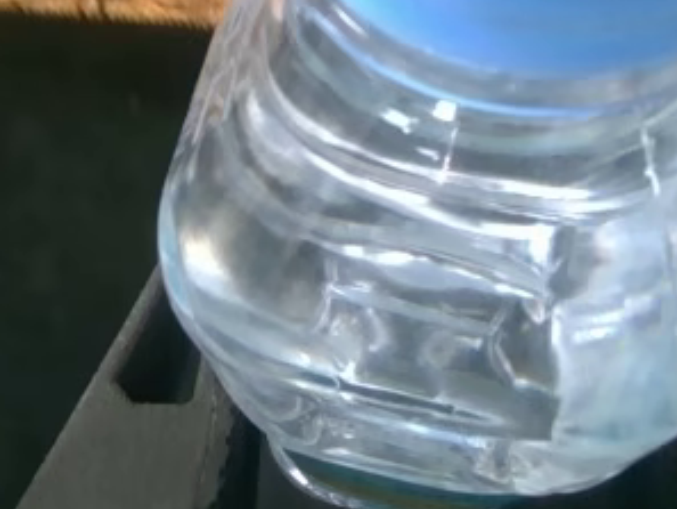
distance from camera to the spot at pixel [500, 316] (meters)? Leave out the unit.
0.070
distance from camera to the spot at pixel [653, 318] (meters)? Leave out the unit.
0.071
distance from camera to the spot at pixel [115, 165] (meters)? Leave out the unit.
0.231
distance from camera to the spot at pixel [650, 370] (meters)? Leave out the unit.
0.071
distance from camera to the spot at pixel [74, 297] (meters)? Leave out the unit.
0.222
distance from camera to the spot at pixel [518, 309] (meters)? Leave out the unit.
0.070
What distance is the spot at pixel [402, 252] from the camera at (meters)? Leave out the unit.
0.071
